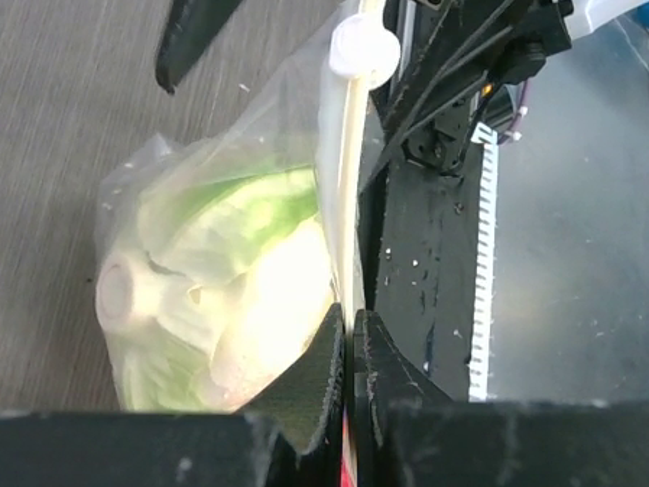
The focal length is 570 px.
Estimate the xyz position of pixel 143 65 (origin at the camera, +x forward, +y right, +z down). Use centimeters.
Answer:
(39.7, -12.3, -12.2)

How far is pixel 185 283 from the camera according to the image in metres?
0.208

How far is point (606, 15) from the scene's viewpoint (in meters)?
0.390

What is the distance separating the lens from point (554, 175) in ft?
1.982

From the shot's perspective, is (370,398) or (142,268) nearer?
(370,398)

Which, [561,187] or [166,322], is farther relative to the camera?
[561,187]

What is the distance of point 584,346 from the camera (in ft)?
1.883

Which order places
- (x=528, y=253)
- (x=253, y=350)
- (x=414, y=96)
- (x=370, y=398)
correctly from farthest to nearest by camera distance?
(x=528, y=253), (x=253, y=350), (x=414, y=96), (x=370, y=398)

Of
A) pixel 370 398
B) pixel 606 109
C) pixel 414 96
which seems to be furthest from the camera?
pixel 606 109

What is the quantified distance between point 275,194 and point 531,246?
0.425m

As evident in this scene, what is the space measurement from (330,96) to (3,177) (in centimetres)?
27.3

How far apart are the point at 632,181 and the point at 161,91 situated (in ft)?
1.892

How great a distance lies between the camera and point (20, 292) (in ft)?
1.089

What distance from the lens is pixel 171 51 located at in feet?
0.549

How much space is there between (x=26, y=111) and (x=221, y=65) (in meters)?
0.137

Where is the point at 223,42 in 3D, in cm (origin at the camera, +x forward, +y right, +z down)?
(43.2, -7.5, -15.1)

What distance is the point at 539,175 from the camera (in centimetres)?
59.2

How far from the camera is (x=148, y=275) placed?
0.215m

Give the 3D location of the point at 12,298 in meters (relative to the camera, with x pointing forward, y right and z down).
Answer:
(0.330, -0.175, 0.031)

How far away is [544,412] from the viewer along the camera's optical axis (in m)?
0.034

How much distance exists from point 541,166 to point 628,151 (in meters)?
0.185

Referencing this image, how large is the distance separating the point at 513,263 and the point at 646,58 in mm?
456

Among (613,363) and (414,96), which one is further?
(613,363)
